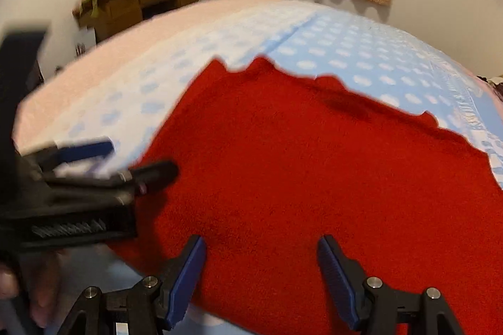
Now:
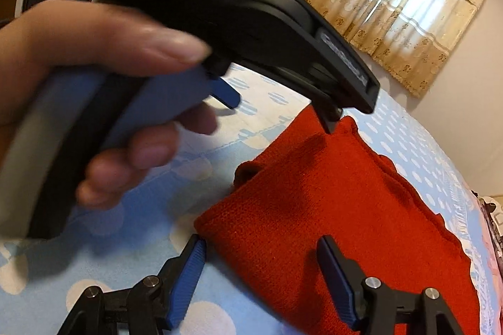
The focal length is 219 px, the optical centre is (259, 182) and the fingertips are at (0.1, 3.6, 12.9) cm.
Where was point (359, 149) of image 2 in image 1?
[283, 84]
